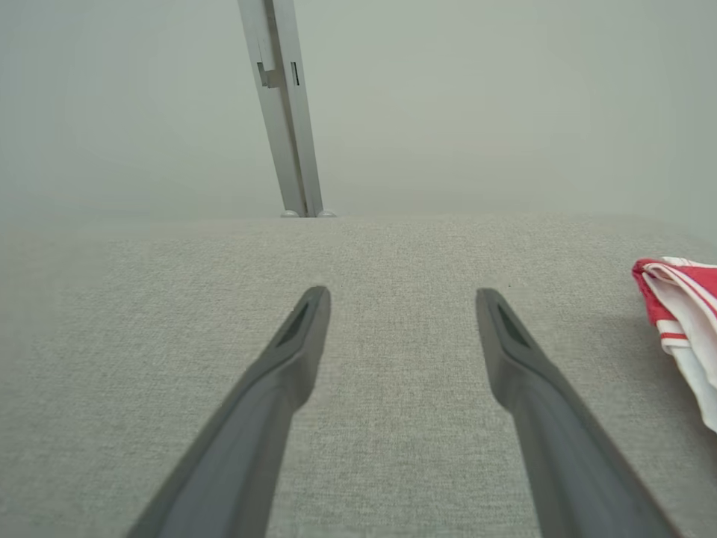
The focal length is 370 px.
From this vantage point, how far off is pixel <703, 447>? 17.3 cm.
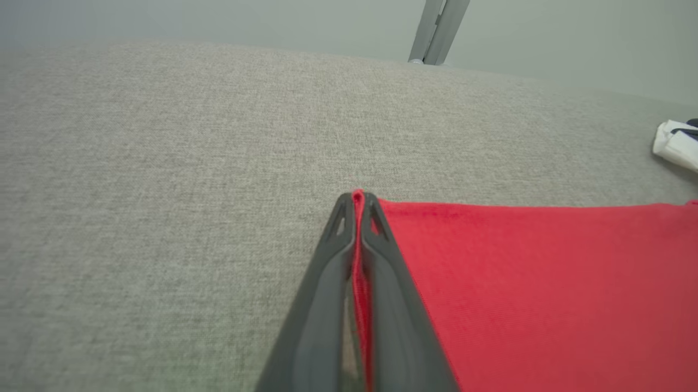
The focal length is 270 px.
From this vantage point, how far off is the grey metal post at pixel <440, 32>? 50.1 cm.
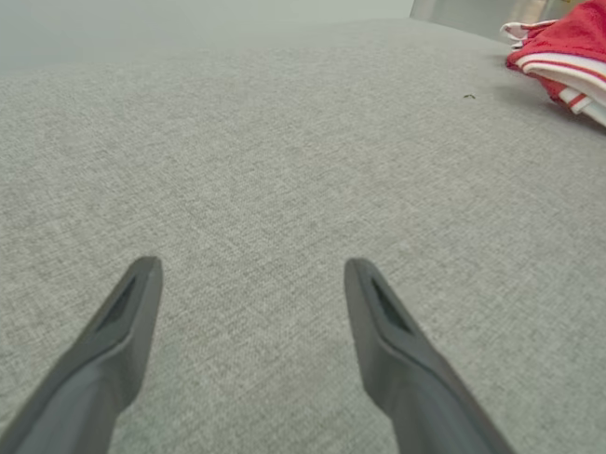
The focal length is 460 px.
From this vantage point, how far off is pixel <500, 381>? 13.9 cm.
